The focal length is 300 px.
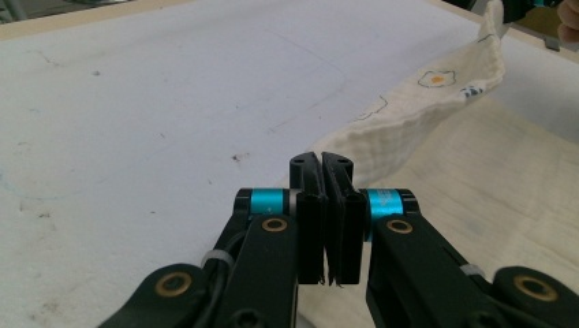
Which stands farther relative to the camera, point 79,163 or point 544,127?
point 544,127

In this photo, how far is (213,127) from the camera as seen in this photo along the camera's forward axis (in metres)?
0.231

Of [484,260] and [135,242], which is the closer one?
[135,242]

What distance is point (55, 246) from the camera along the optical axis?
0.508 ft

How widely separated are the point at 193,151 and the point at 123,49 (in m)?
0.156

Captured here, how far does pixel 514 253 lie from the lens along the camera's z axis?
0.633 feet

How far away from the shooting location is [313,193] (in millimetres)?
83

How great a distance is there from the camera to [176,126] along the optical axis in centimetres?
22.7

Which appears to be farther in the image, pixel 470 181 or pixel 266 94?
pixel 266 94

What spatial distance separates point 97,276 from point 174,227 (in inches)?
1.68

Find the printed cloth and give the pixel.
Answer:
[411,123]

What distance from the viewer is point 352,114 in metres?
0.269

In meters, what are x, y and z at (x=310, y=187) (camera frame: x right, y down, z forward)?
(0.006, 0.007, 0.086)

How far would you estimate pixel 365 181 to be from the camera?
18.7 cm

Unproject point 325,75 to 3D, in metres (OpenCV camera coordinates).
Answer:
(0.037, -0.091, 0.305)

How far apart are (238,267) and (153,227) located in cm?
13.2

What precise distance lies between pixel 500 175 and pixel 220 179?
0.731 feet

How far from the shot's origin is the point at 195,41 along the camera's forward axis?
31.6 centimetres
